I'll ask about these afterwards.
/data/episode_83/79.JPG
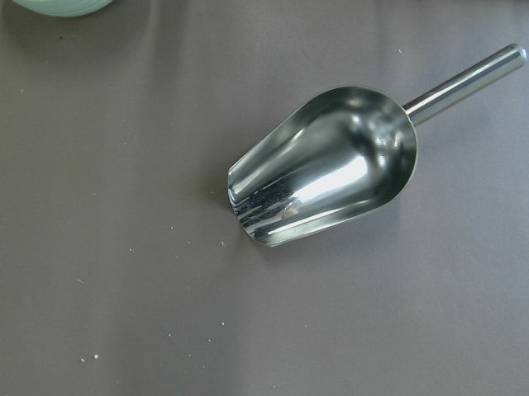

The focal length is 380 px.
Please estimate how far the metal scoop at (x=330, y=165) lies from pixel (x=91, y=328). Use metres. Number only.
0.229
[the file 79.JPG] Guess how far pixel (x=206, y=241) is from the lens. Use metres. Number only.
0.313
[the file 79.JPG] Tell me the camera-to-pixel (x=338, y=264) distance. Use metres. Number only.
0.308
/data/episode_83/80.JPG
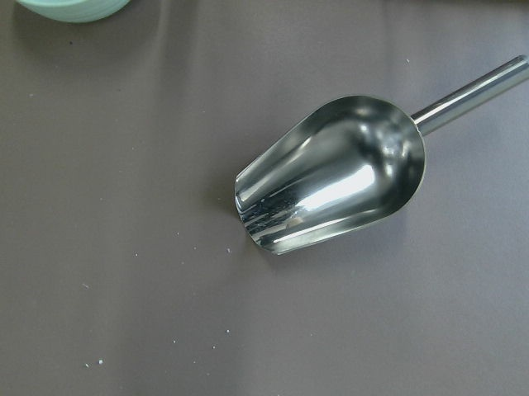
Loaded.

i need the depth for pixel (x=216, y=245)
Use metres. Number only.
0.312
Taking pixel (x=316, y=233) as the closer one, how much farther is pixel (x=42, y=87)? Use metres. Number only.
0.047
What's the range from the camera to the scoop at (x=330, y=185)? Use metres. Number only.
0.292
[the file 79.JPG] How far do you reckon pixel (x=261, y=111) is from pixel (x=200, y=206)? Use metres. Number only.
0.096
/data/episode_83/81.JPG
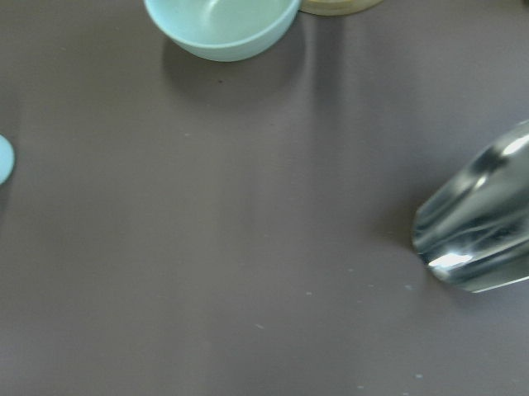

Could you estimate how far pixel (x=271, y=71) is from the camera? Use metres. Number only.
0.345
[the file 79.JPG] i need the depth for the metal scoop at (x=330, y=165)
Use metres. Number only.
0.292
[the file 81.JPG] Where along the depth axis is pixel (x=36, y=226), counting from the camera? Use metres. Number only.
0.346
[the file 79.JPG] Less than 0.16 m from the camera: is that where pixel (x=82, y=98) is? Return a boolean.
False
